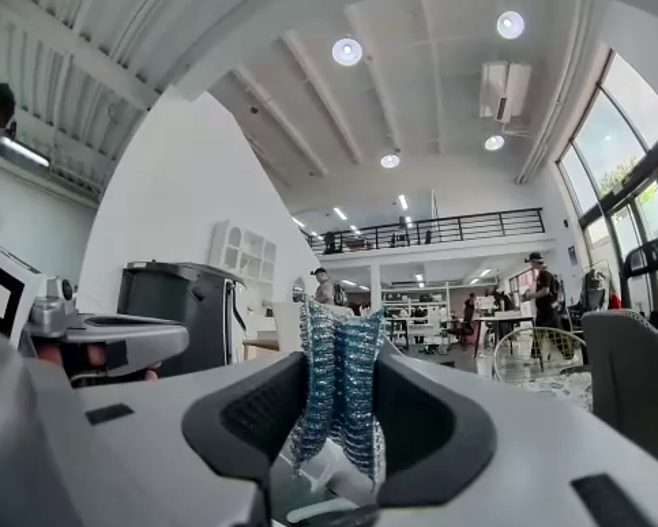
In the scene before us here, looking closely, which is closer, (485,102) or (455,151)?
(485,102)

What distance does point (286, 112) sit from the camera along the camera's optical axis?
3.917m

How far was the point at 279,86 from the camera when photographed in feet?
10.802

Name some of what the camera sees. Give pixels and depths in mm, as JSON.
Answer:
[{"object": "scrubber", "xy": [331, 364], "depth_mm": 96}]

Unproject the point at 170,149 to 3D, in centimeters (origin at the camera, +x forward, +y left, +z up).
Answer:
(181.7, 178.3, 124.9)

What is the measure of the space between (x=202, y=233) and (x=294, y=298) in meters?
2.049

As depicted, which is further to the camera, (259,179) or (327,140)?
(327,140)

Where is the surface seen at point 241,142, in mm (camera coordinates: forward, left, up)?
(2929, 1438, 1947)

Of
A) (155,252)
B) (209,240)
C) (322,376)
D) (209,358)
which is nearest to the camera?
(322,376)

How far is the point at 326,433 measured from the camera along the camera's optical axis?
88 millimetres

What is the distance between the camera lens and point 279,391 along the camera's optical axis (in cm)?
7.8

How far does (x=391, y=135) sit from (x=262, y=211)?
343.3cm

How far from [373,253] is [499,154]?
14.116 ft

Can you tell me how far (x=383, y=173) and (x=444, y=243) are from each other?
2453 millimetres

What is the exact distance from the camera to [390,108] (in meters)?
3.538

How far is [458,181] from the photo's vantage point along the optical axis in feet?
14.360

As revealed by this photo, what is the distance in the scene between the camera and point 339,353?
0.317ft

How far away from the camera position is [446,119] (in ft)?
11.283
